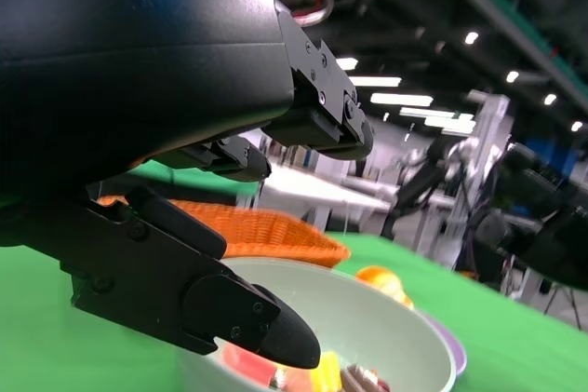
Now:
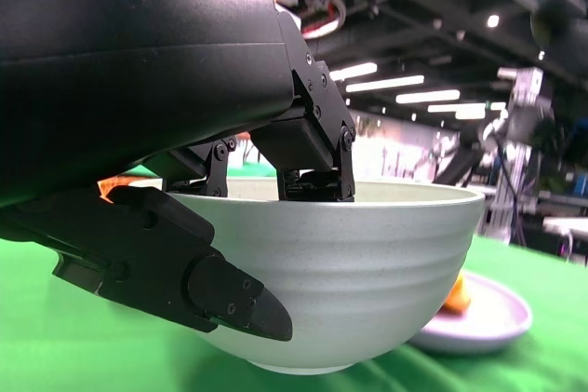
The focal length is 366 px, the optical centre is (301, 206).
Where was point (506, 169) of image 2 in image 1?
[465, 186]
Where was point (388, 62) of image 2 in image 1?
[368, 60]
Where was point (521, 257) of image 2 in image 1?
[466, 289]
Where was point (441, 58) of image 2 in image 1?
[419, 63]
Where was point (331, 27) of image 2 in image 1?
[317, 16]
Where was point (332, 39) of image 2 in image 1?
[317, 29]
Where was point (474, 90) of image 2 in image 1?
[446, 99]
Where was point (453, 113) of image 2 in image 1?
[423, 118]
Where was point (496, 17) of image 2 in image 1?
[473, 35]
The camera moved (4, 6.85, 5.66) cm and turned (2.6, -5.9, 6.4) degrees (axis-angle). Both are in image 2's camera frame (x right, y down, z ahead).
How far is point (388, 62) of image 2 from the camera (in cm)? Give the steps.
Match in image 1: (368, 60)
Lens distortion: small
With the camera's turn undone = (368, 60) rotated by (-2.6, 5.9, -6.4) degrees = (390, 67)
Parallax in y = 67 - 62 = 5 px, too small to triangulate
Estimated depth ≈ 574.3 cm
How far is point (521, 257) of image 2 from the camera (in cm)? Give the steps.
Match in image 1: (466, 289)
Lens distortion: small
With the camera's turn undone = (466, 289) rotated by (-2.6, 5.9, -6.4) degrees = (526, 289)
Parallax in y = 289 - 257 = 32 px
Pixels from centre = 289 - 206 = 83 px
Depth = (focal length * move down - pixels from centre * move ahead) / parallax = (366 * 6.85 - 83 * 5.66) / 32 = (2507.1 - 469.78) / 32 = 2037.32 / 32 = 63.7 cm
